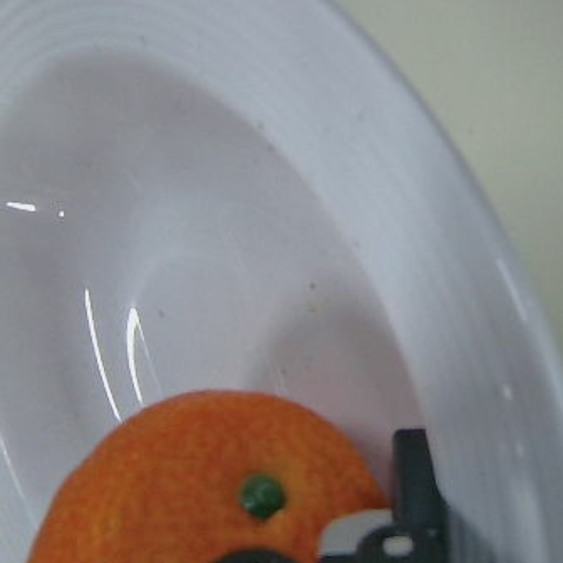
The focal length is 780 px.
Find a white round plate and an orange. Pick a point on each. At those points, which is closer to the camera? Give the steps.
White round plate: pixel (178, 183), depth ≈ 18.3 cm
Orange: pixel (153, 505), depth ≈ 14.3 cm
Depths: 14.3 < 18.3
Closer to the camera: orange
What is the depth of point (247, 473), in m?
0.153
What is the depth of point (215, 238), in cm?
18.5
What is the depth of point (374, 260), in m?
0.121
